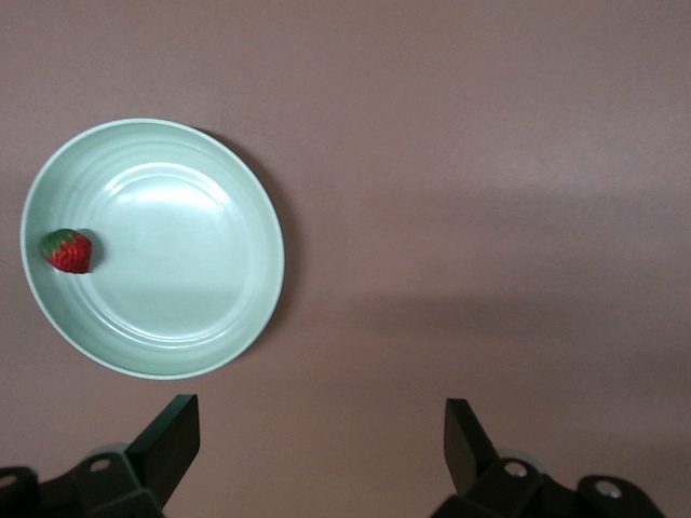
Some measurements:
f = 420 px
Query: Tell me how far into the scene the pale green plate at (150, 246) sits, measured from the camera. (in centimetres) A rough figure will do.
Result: 33
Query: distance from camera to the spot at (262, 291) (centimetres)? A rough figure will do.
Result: 33
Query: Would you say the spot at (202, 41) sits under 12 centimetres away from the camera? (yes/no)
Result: no
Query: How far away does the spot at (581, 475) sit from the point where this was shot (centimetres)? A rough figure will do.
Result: 37
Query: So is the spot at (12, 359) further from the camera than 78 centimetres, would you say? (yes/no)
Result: no
